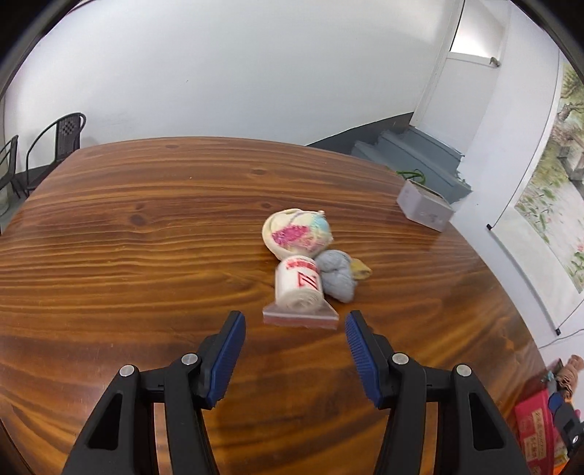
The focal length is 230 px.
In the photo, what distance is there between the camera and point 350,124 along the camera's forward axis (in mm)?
1576

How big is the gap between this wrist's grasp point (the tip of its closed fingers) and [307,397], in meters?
0.068

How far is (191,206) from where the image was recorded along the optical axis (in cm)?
25.9

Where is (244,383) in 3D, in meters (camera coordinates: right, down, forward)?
(-0.036, 0.088, 0.137)

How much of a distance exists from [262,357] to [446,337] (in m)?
0.211

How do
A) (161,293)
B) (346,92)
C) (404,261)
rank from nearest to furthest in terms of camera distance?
(161,293), (404,261), (346,92)

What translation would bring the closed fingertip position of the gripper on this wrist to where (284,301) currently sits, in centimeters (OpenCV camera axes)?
(-0.9, -0.1, 3.8)

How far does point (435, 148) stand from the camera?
1378 mm

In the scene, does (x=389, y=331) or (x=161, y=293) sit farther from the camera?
(x=389, y=331)

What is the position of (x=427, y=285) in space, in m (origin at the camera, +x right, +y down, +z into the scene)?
(0.179, 0.039, 0.268)

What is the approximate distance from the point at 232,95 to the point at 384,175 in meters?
1.325

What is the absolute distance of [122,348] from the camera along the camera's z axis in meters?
0.121

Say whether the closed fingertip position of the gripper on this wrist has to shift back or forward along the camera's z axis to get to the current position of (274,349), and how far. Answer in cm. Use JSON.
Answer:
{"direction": "forward", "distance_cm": 3.2}

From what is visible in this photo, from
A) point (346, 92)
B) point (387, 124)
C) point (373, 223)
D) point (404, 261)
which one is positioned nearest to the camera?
point (404, 261)

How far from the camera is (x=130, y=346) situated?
0.125 metres

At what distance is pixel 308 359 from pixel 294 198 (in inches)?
9.38

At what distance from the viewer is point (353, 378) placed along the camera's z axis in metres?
0.158

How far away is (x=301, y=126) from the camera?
1539mm

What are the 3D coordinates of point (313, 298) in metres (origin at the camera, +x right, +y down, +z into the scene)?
(0.013, 0.032, 0.168)

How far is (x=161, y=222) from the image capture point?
226mm

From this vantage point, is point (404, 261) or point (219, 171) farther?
point (219, 171)

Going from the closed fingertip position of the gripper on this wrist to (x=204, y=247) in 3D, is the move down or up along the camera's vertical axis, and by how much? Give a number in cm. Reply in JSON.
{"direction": "up", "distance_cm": 4.4}

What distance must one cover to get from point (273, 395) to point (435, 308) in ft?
0.726

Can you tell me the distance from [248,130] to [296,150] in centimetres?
122.5

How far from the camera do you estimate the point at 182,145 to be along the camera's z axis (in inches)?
15.81

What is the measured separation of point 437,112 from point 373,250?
1.905 m
